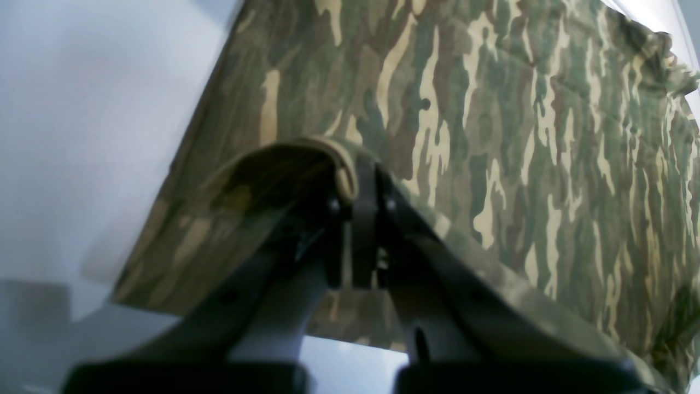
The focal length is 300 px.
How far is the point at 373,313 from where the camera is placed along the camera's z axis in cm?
18.1

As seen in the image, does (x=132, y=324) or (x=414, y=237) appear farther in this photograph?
(x=132, y=324)

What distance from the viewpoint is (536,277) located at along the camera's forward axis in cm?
23.7

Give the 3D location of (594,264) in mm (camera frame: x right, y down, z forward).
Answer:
(219, 59, 271)

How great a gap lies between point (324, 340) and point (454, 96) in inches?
7.75

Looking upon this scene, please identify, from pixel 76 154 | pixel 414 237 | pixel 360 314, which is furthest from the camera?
pixel 360 314

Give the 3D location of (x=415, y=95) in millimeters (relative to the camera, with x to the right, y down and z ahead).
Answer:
(43, -76, 215)

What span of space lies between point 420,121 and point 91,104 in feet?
0.607

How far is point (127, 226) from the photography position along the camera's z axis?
0.435ft

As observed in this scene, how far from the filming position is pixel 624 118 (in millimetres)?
335

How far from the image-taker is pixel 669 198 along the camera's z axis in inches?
13.92

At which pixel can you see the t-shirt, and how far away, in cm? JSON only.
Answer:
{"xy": [492, 120], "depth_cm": 24.6}

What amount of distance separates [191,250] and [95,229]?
40mm

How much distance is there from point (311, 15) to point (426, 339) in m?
0.195

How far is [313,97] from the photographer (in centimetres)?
18.1

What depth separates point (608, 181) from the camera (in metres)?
0.302

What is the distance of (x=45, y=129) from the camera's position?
0.408 feet

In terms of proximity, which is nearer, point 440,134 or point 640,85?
point 440,134
